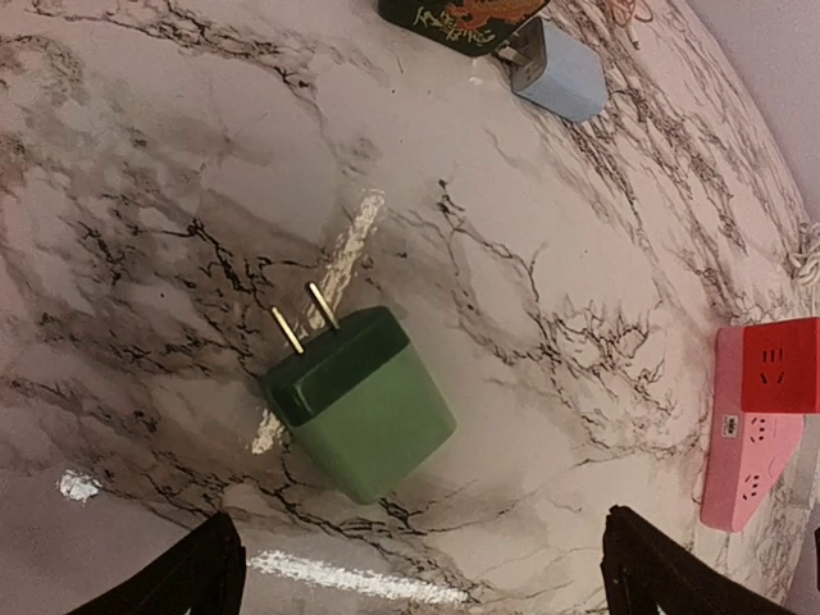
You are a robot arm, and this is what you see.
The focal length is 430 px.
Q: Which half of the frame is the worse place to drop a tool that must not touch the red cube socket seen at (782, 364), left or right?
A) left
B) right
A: B
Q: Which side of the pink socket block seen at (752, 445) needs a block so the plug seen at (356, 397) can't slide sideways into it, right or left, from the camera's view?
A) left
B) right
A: A
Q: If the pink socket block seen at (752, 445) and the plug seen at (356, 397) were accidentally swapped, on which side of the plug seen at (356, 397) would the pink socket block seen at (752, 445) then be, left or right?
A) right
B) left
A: B
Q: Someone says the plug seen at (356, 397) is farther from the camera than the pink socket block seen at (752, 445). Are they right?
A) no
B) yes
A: A
